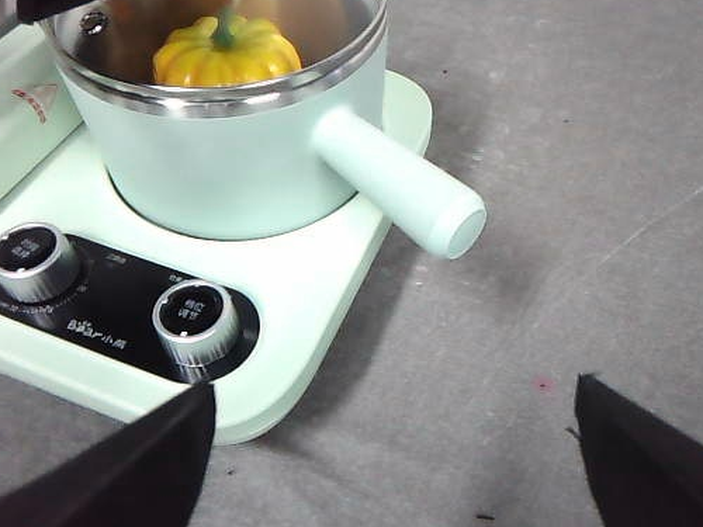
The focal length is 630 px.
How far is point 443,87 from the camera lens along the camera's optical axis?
19.22 inches

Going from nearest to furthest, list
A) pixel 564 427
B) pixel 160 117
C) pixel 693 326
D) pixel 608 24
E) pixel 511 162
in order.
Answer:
pixel 160 117, pixel 564 427, pixel 693 326, pixel 511 162, pixel 608 24

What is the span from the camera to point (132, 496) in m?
0.09

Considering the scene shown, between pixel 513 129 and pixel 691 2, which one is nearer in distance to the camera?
pixel 513 129

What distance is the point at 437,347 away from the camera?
350 mm

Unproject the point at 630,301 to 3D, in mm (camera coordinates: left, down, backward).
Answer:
(-164, 22, -364)

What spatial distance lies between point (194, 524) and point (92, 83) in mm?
199

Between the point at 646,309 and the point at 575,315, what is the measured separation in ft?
0.14

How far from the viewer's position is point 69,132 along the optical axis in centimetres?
36.8

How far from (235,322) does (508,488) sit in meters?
0.15

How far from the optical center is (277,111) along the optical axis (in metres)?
0.27

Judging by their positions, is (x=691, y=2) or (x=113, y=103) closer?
(x=113, y=103)

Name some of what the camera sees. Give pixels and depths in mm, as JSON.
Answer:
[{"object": "yellow pumpkin", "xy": [225, 52], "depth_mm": 336}, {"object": "small steamer", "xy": [243, 151], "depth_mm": 278}]

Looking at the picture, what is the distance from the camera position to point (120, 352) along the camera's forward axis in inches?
11.26

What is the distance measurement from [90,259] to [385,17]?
18.4 centimetres

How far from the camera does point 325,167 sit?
0.30m

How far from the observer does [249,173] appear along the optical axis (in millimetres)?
290

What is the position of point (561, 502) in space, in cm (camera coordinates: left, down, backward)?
(-9.9, 11.3, -29.7)
